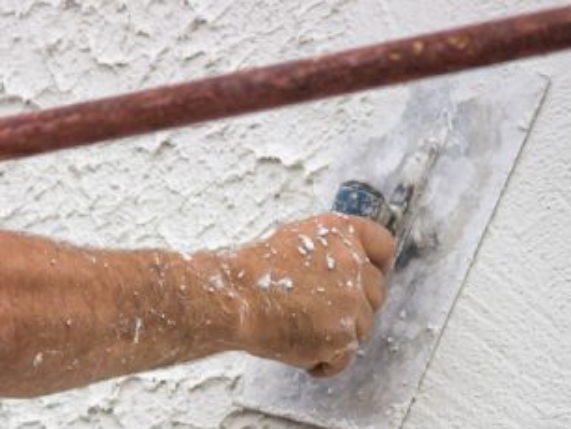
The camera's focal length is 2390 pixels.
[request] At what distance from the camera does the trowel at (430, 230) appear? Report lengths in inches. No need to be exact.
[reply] 68 inches
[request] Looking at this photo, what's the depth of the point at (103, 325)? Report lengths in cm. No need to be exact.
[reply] 153 centimeters
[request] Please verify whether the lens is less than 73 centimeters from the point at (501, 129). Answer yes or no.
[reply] no
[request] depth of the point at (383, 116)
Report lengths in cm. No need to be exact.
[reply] 175 centimeters
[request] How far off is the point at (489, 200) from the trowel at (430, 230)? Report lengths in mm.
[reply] 48 millimeters
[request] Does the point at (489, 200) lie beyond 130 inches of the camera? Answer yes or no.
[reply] no
